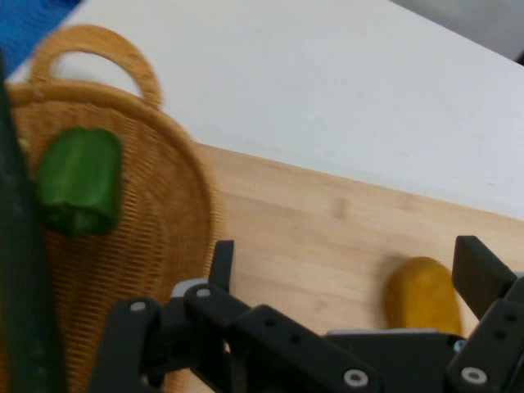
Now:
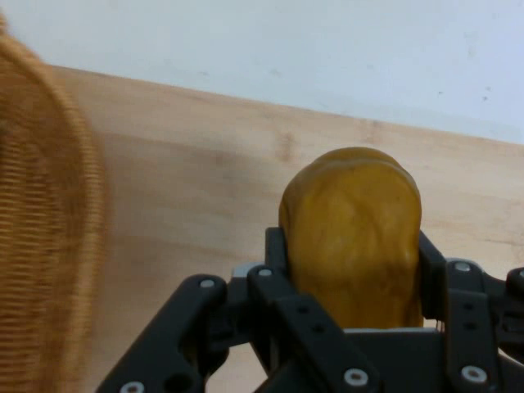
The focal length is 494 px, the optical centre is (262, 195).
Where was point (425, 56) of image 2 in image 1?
[445, 148]
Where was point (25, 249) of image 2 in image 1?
[139, 272]
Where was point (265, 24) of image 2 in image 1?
[325, 116]
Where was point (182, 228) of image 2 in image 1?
[260, 265]
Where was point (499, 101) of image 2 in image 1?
[503, 186]
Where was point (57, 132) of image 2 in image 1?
[179, 182]
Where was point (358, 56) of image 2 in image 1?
[395, 144]
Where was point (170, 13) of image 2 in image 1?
[253, 102]
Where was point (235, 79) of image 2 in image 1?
[301, 154]
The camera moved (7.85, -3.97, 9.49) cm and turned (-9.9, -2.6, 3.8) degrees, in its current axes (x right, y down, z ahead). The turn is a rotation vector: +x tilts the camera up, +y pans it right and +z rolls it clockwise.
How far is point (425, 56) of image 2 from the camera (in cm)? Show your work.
Match in image 1: (445, 148)
Lens distortion: small
With the camera's turn undone = (445, 148) rotated by (9.9, 2.6, -3.8) degrees = (471, 44)
Disparity in x = 471 - 425 = 46 px
Pixels from centre = 471 - 262 = 209 px
Depth = (focal length · move right - pixels from centre · move ahead) / disparity = (494 · 7.85 - 209 · 9.49) / 46 = (3877.9 - 1983.41) / 46 = 1894.49 / 46 = 41.2 cm
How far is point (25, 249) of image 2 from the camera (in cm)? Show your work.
Match in image 1: (139, 272)
Lens distortion: small
With the camera's turn undone = (139, 272) rotated by (9.9, 2.6, -3.8) degrees = (166, 193)
Disparity in x = 166 - 25 = 141 px
Pixels from centre = 166 - 262 = -96 px
Depth = (focal length · move right - pixels from centre · move ahead) / disparity = (494 · 7.85 - (-96) · 9.49) / 141 = (3877.9 - (-911.04)) / 141 = 4788.94 / 141 = 34.0 cm
